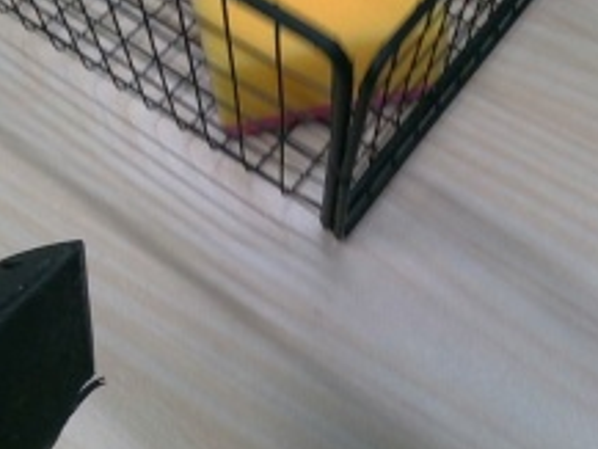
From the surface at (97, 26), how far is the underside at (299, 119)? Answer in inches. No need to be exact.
3 inches
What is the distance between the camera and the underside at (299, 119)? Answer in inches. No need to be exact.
7 inches
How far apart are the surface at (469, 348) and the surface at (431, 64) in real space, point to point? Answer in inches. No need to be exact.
3 inches
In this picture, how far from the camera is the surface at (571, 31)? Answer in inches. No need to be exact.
8 inches
